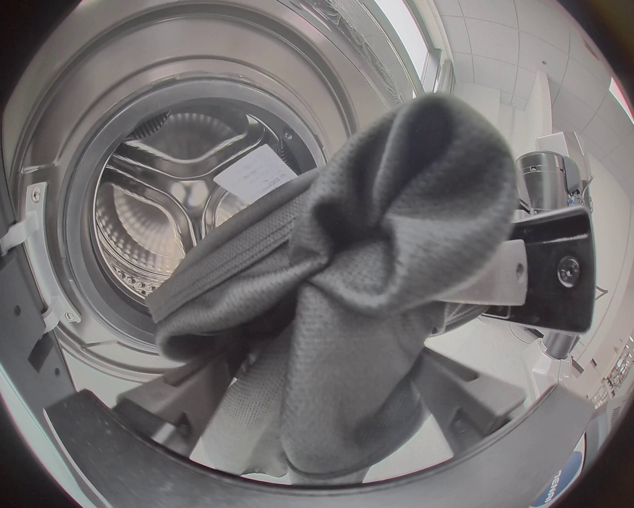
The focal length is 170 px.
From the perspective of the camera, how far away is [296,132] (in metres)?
0.155

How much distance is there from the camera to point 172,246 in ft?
1.164

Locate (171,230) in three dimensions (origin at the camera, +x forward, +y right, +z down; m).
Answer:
(0.334, -0.350, -0.056)

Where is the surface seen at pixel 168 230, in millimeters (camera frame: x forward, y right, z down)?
(330, -356, -56)

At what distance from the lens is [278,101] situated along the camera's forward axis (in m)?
0.125

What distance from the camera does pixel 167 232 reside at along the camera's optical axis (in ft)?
1.081

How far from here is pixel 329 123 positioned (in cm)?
17.9

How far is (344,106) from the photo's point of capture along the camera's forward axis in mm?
172

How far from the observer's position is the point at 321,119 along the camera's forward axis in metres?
0.170

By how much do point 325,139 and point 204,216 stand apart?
340 millimetres

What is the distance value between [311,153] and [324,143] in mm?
27

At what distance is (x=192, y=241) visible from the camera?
15.03 inches

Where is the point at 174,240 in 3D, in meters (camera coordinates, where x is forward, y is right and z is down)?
(0.352, -0.356, -0.033)

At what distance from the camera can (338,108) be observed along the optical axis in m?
0.171

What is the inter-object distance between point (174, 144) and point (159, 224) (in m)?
0.183
